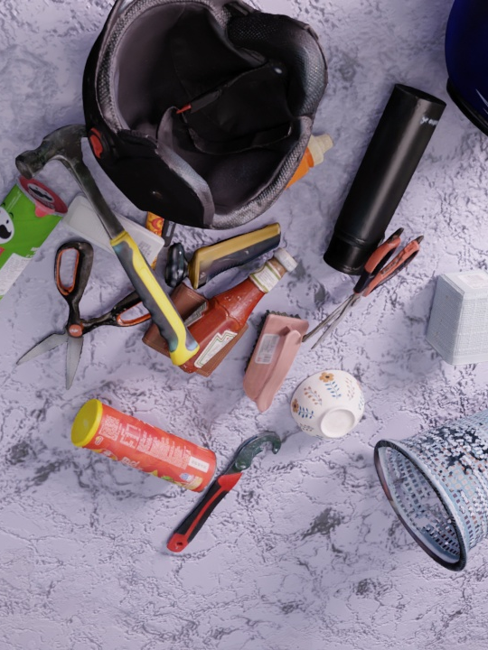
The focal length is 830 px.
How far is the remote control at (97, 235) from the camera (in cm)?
103.7
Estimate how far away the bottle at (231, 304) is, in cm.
109.6
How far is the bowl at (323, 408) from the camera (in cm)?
125.2
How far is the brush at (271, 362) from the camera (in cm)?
117.4
